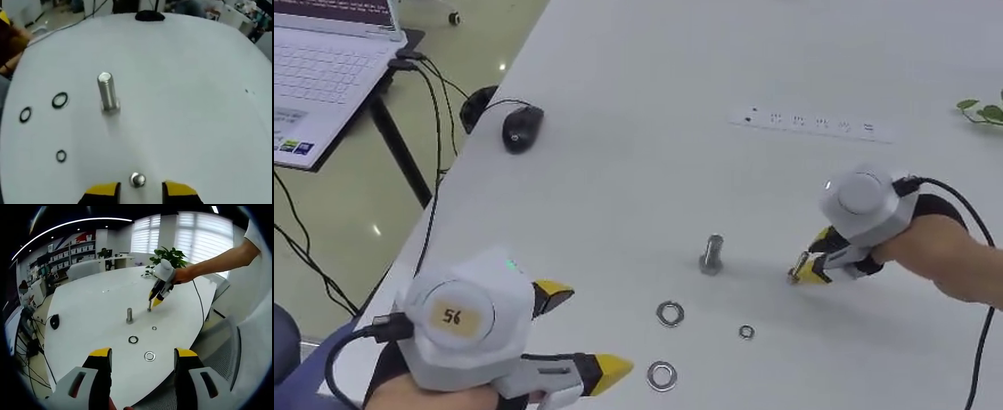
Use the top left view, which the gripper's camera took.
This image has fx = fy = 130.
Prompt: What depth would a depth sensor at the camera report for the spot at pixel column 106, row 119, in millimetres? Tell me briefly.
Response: The depth is 197 mm.

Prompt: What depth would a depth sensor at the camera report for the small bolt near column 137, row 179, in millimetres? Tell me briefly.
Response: The depth is 149 mm.

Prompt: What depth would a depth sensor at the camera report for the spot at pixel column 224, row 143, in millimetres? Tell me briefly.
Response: The depth is 184 mm.

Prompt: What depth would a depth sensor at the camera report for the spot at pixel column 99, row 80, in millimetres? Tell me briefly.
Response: The depth is 154 mm.

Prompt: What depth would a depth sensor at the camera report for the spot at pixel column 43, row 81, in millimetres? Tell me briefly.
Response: The depth is 241 mm.

